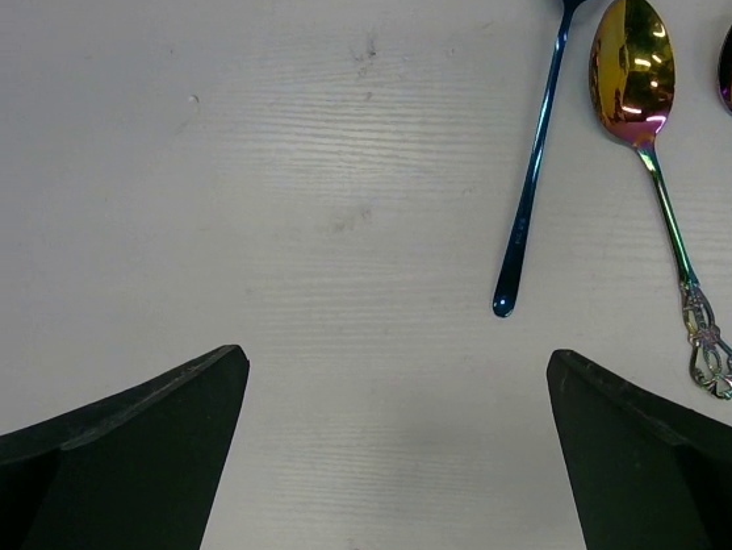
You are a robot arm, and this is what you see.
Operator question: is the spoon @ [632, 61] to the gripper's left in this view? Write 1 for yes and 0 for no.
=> 0
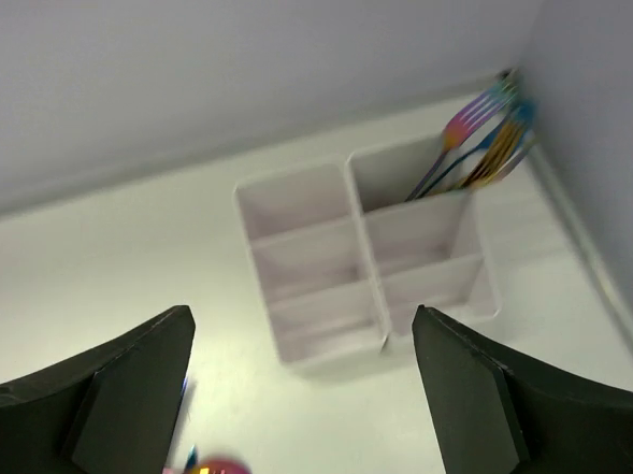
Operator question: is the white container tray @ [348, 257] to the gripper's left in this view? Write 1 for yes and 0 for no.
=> 0
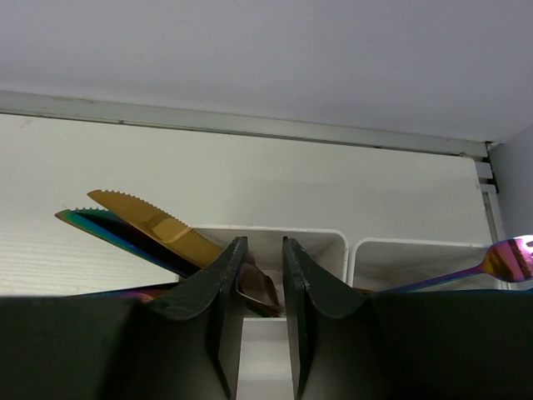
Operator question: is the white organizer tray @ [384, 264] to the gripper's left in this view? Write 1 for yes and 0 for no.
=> 0
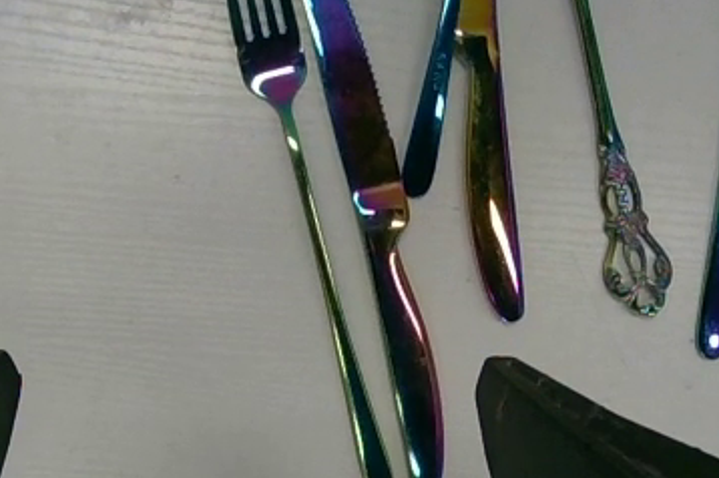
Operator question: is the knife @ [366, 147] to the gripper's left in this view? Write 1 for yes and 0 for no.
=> 0
